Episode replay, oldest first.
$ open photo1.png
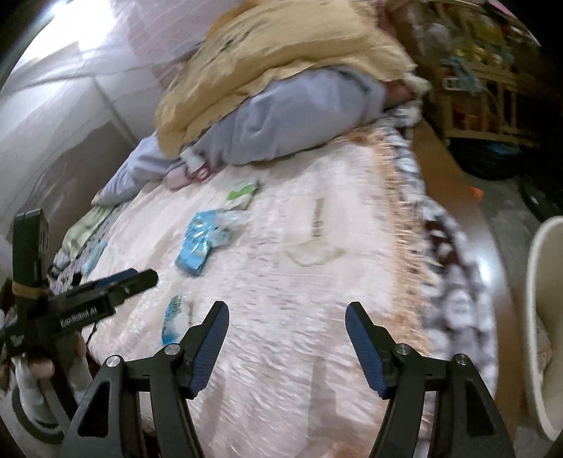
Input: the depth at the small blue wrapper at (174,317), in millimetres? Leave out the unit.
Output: 222
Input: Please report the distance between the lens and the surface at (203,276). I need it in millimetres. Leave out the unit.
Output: 298
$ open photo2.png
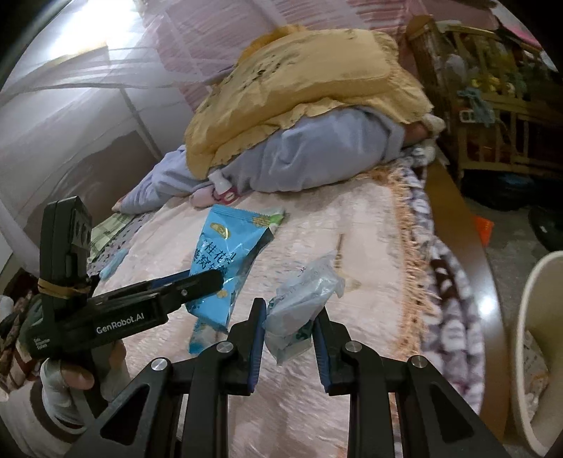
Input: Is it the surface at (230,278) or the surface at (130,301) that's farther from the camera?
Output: surface at (230,278)
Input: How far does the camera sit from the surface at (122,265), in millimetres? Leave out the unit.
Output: 674
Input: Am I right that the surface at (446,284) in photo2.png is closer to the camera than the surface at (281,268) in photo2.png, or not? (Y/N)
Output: Y
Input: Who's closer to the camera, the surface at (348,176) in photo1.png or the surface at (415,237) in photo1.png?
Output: surface at (415,237) in photo1.png
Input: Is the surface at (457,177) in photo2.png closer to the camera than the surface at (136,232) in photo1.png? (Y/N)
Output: N
